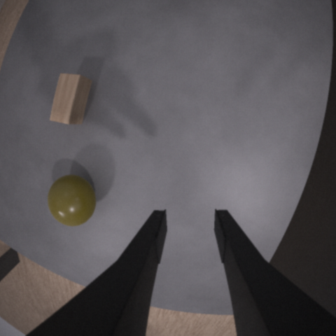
(1) How far from the camera would you say the block @ [71, 99] is?
Options: 201 mm | 319 mm | 505 mm
Solution: 201 mm
(2) Distance of point [142, 72] from camera < 110 mm?
Options: No | Yes
Solution: No
(3) how far is the ball @ [71, 200] from the block @ [71, 99] in real life
Options: 667 mm | 380 mm | 123 mm | 216 mm
Solution: 123 mm
(4) So how far away from us is point [179, 318] in this picture?
Options: 807 mm | 1295 mm
Solution: 1295 mm
(5) The ball @ [71, 200] — depth?
Options: 338 mm | 200 mm
Solution: 200 mm
(6) What distance is point [96, 24] from the camera at?
Options: 210 mm | 375 mm
Solution: 210 mm
(7) Tell me: point [272, 173] or point [325, 163], which is nearer the camera?
Options: point [325, 163] | point [272, 173]
Solution: point [272, 173]
